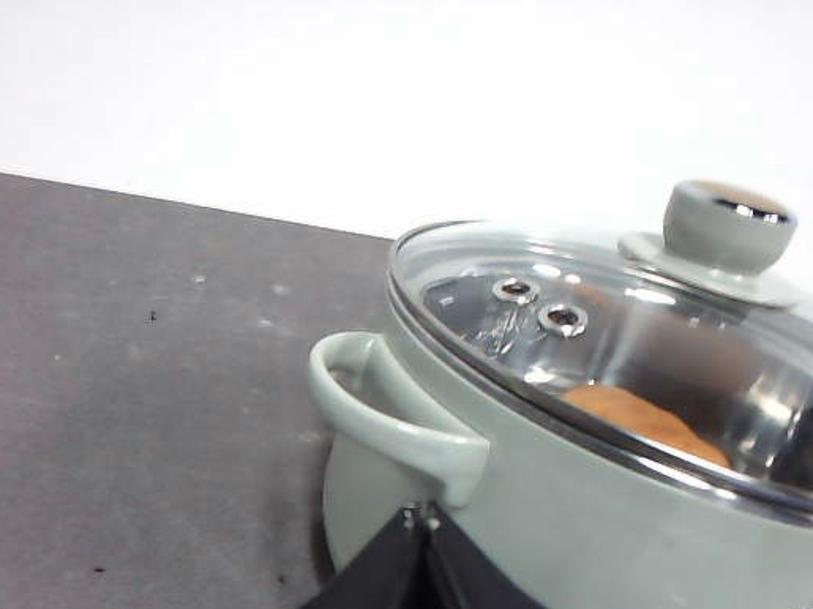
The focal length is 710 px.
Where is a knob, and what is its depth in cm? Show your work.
Position in the image: (722, 227)
Edges: (666, 210), (785, 246)
Span in pixels = sqrt((785 - 666)^2 + (246 - 210)^2) = 124 px
Physical span: about 4.2 cm
Distance from the camera = focal length * physical span / span in pixels = 710 * 4.2 / 124 = 24.0 cm
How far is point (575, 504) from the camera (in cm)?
20.3
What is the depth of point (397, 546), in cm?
10.9
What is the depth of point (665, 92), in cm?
75.4
